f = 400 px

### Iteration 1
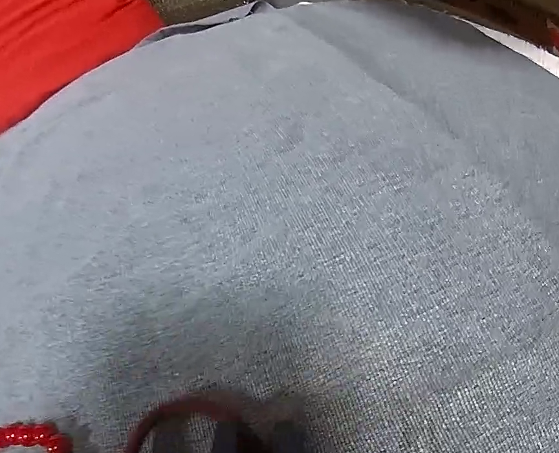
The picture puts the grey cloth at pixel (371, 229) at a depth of 16.1 centimetres.
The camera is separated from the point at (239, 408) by 11.9 centimetres.
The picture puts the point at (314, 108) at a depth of 23.5 centimetres.

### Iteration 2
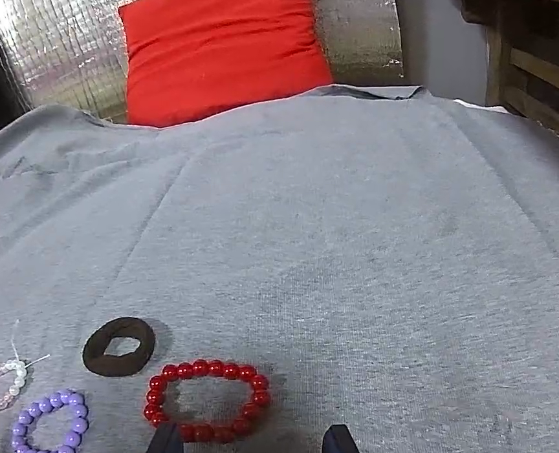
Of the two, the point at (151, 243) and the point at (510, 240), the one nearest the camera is the point at (510, 240).
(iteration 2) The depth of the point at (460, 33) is 84.3 centimetres.

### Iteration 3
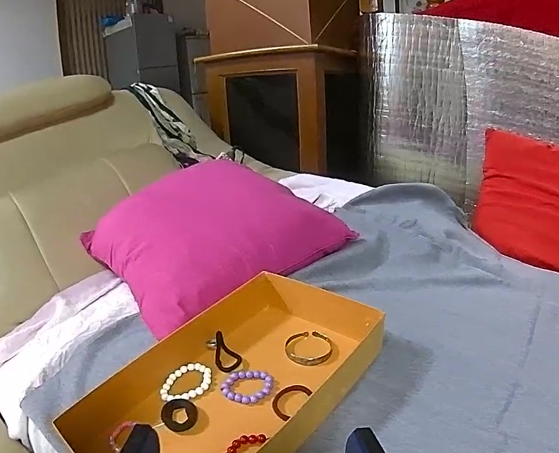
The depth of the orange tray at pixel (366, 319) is 49.3 centimetres.
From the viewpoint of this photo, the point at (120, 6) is 422.9 centimetres away.
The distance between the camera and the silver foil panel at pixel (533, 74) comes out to 90.3 centimetres.
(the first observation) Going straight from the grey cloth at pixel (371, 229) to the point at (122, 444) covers 12.7 centimetres.
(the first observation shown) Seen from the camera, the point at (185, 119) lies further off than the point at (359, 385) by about 14.9 centimetres.
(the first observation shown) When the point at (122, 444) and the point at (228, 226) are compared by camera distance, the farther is the point at (228, 226).
